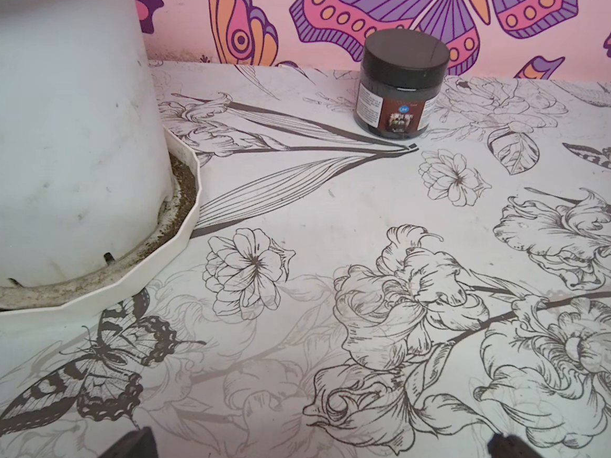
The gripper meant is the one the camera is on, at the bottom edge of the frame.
In the wrist camera view, aligning the jaws with the black jar takes a move of 5.6 cm to the right and 8.9 cm up.
Moving straight along its axis, the tool tip reaches the level of the black jar after 23.5 cm.
